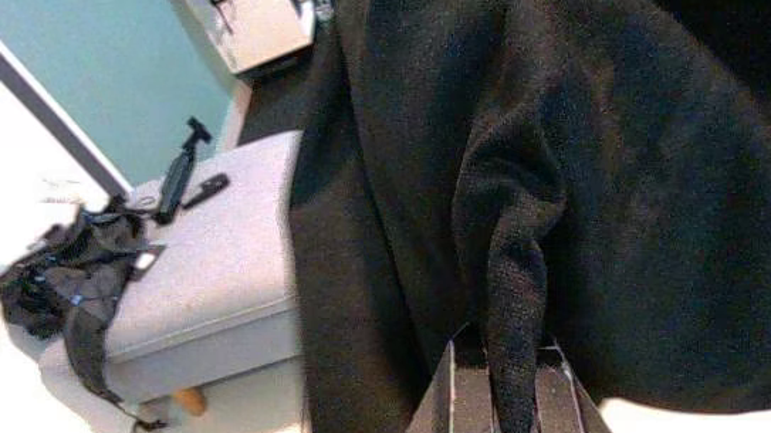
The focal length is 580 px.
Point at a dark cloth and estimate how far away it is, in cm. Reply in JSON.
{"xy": [531, 161], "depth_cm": 9.4}
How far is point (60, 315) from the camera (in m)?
0.955
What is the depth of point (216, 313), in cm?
93.1
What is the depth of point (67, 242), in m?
0.971
